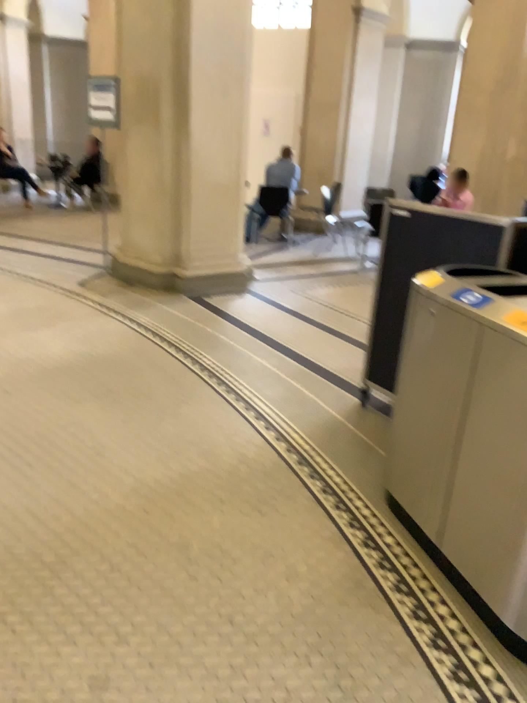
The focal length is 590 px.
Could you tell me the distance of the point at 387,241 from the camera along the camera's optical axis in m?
3.11

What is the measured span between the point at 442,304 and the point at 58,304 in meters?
3.77

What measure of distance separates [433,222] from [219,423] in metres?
1.51

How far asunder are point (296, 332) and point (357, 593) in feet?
9.13

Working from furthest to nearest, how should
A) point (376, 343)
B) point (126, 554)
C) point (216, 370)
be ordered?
point (216, 370)
point (376, 343)
point (126, 554)

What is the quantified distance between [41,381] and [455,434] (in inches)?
97.6

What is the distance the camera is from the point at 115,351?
4.07 metres

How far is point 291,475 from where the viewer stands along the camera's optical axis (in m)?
2.76

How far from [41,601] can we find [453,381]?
5.09 ft

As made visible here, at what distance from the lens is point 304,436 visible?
10.2 ft

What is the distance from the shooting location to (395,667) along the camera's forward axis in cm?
178

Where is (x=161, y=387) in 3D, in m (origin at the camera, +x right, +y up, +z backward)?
(-0.62, -0.23, -3.58)

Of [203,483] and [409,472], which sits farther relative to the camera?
[203,483]

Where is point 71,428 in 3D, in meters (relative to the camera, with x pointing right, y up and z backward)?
(-0.99, -0.40, -3.02)

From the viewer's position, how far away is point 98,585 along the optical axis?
2023 mm

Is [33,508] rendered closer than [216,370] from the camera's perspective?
Yes

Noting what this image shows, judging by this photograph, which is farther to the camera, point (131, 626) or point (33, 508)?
point (33, 508)

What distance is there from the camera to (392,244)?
307cm

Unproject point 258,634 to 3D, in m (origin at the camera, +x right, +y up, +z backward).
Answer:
(-0.02, -0.90, -1.86)

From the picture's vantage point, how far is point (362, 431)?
3221 mm

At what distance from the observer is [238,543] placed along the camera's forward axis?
2.27 metres

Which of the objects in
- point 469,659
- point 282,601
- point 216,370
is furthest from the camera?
point 216,370

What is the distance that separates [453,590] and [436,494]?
33cm
